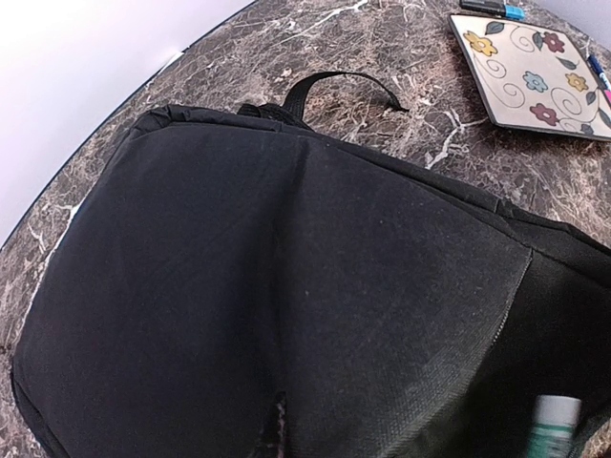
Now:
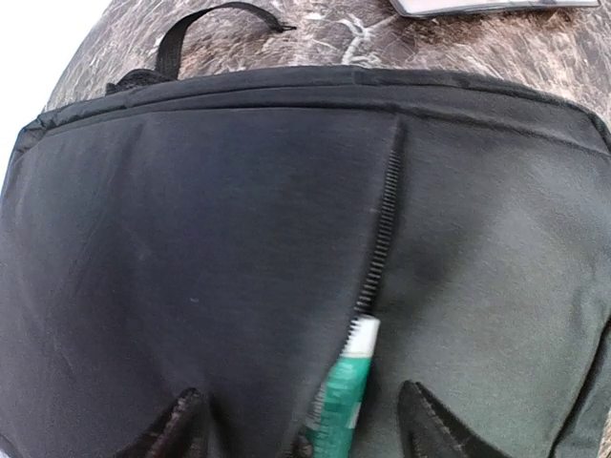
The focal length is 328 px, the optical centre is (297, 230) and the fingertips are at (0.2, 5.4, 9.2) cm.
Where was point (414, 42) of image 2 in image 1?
[495, 144]
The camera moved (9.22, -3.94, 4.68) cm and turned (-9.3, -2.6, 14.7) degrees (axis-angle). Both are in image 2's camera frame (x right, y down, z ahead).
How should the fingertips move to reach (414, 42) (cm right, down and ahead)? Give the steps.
In image 1: (495, 144)
Lens distortion: too large to triangulate
Depth by eye ~ 21.1 cm
Right of the camera ~ 9.0 cm
Down from the camera ~ -14.3 cm
From the fingertips = (right, down, depth) - fingertips = (9.0, -14.3, 21.1) - (0.2, 5.4, 9.2) = (8.8, -19.7, 11.9) cm
If I closed now, would that point be between the fingertips? no
